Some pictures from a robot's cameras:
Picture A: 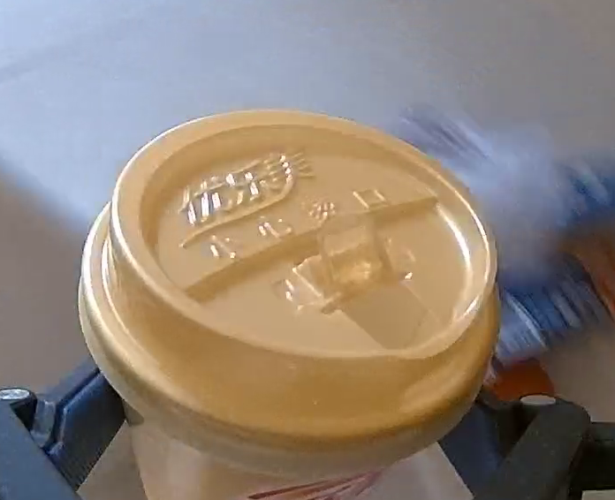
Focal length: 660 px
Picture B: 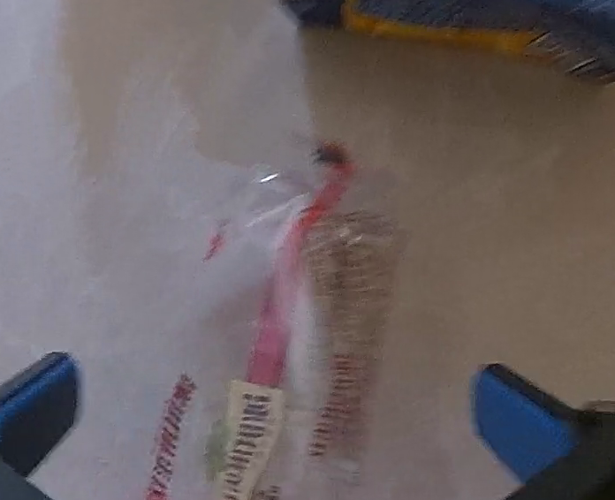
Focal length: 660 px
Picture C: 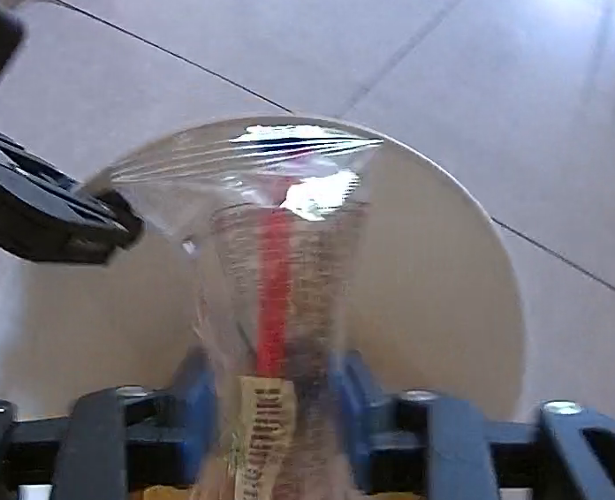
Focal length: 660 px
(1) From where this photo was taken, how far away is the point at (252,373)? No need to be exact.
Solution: The camera is 13 centimeters from the point at (252,373).
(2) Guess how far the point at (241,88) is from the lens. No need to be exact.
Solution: It's roughly 72 centimeters from the lens.
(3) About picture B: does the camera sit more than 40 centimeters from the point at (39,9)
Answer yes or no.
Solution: No.
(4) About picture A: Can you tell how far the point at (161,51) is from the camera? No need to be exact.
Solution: The point at (161,51) sits about 58 centimeters away.
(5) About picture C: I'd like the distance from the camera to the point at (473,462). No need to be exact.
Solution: The camera is 8 centimeters from the point at (473,462).
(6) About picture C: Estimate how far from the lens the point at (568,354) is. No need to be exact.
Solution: Roughly 53 centimeters.
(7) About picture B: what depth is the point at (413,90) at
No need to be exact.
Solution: 20 centimeters.
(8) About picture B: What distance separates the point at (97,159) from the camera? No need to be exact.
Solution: That's 19 centimeters.
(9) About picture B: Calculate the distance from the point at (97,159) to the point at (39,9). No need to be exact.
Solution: It comes to 6 centimeters.
